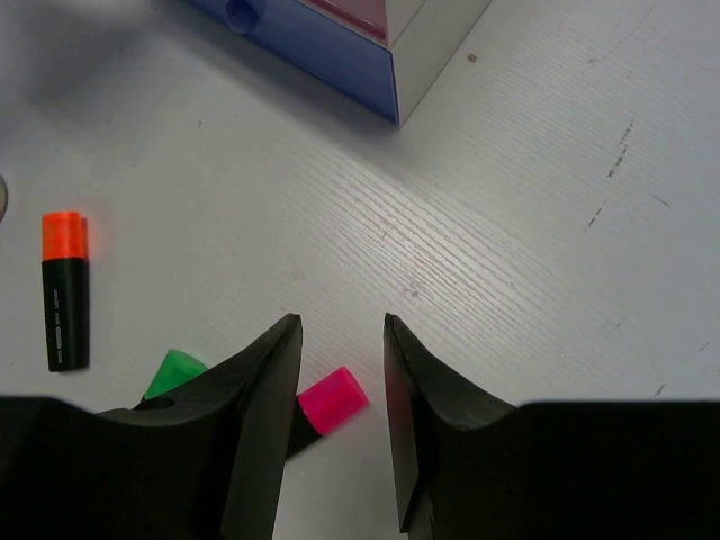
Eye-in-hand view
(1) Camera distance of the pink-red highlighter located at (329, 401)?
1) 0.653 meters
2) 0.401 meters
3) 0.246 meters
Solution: 3
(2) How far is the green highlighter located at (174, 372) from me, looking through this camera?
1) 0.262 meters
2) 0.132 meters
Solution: 1
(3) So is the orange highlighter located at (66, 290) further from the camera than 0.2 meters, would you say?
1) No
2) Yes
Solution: 2
